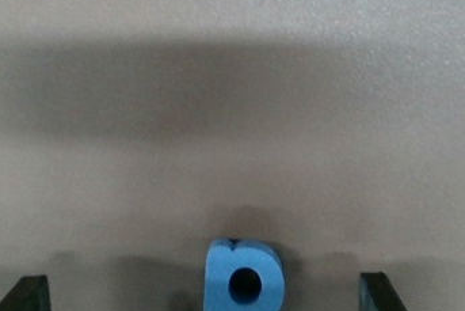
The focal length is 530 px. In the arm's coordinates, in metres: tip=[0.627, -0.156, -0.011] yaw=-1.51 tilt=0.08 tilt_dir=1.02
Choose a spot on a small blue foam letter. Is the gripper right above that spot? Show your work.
Small blue foam letter: pixel (244, 281)
Going straight down, the gripper lands at: (205, 281)
Error right in the picture ≈ 0.013 m
Error up in the picture ≈ 0.001 m
Picture right, in the arm's axes = (cos(yaw), sin(yaw)) = (cos(-1.51), sin(-1.51)) = (0.061, -0.998)
Picture up, in the arm's axes = (-sin(yaw), cos(yaw)) = (0.998, 0.061)
Move = error right × picture right + error up × picture up = 0.013 × (0.061, -0.998) + 0.001 × (0.998, 0.061) = (0.002, -0.013) m
Target = tip + move = (0.627, -0.156) + (0.002, -0.013) = (0.629, -0.169) m
Length of the move = √(0.002² + (-0.013)²) = 0.013 m
Lined up (within 0.02 m)? 0.013 < 0.02, so yes
